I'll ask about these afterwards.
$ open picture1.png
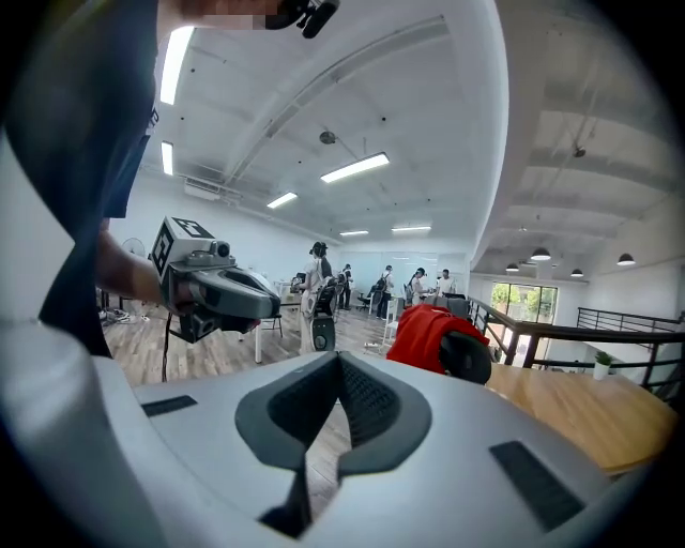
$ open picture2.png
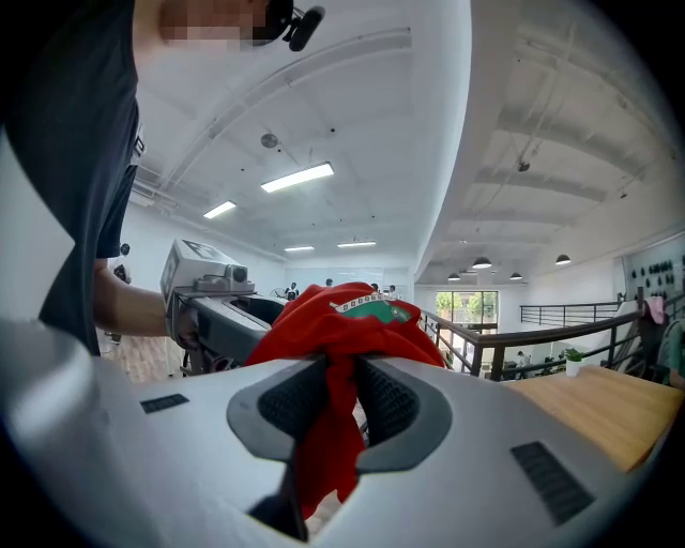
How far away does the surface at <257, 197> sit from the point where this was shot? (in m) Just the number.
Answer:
3.85
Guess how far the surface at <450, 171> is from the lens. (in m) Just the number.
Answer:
1.04
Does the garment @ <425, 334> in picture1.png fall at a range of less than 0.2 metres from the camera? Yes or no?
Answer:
No
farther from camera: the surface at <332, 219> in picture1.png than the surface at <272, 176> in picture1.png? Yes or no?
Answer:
Yes
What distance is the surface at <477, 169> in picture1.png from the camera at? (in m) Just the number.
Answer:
2.37
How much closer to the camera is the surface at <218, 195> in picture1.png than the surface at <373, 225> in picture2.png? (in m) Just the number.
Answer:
1.50
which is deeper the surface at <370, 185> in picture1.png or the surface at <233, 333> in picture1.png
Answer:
surface at <370, 185> in picture1.png
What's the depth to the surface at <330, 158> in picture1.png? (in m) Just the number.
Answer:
3.10
